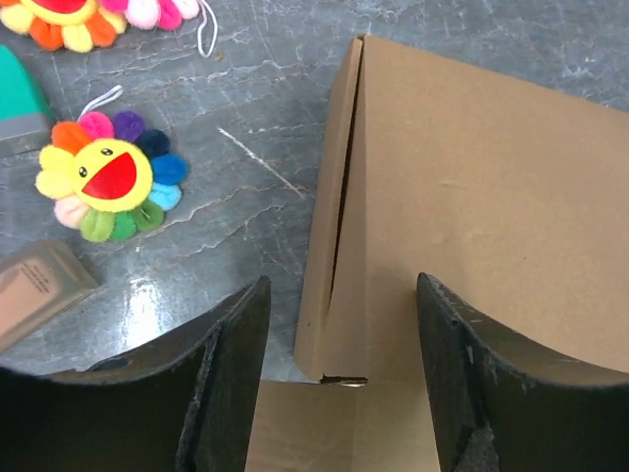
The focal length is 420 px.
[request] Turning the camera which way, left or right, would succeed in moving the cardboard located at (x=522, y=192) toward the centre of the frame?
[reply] right
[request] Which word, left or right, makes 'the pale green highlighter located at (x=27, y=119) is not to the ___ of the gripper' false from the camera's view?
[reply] left
